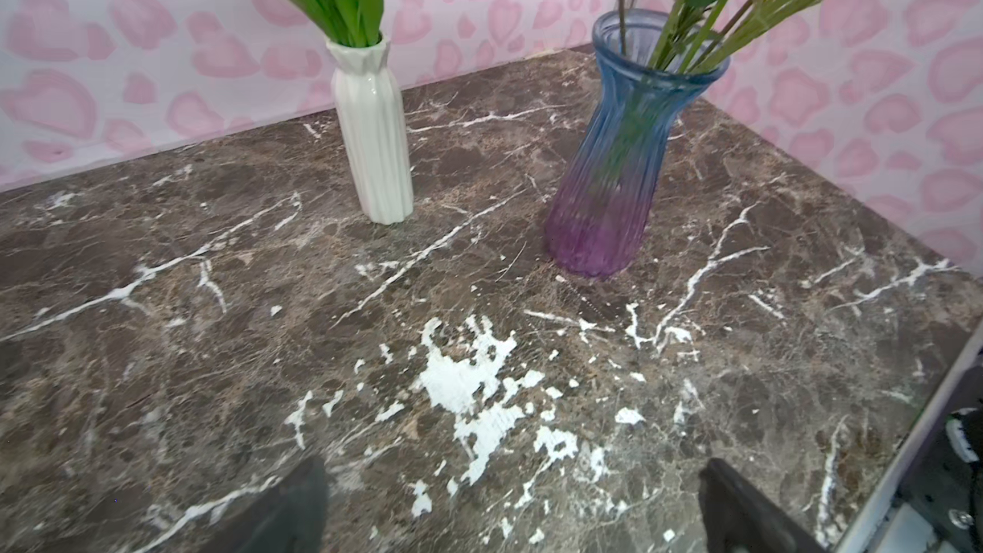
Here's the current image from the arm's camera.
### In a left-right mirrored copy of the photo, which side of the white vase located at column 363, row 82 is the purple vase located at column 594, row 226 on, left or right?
left

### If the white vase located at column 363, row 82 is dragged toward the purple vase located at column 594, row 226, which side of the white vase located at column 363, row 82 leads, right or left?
right

